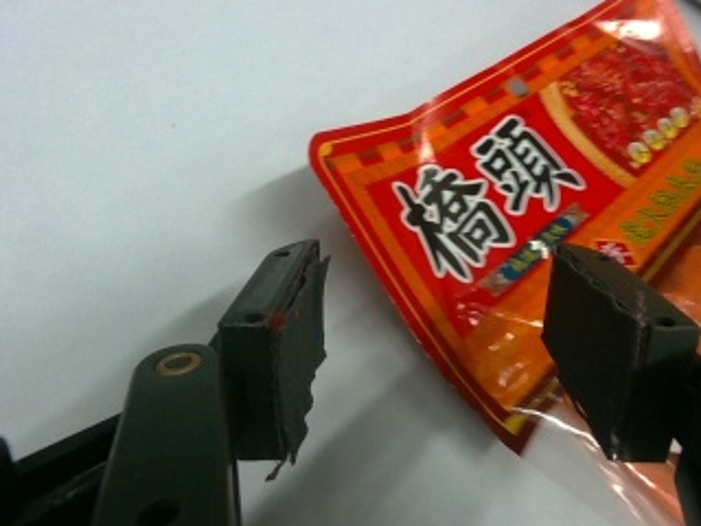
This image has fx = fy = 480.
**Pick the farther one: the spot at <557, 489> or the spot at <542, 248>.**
the spot at <542, 248>

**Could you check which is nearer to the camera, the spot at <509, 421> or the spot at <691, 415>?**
the spot at <691, 415>

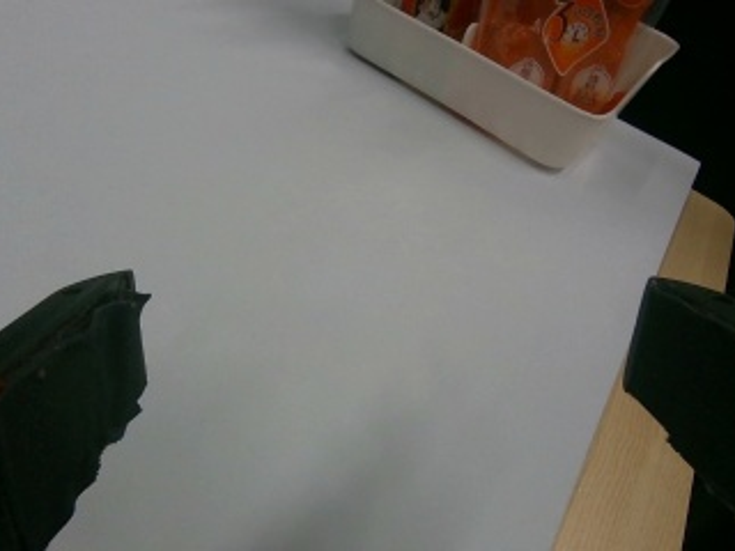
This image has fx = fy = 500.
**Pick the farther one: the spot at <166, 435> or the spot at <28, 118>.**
the spot at <28, 118>

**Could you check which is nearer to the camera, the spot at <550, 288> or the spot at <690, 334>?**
the spot at <690, 334>

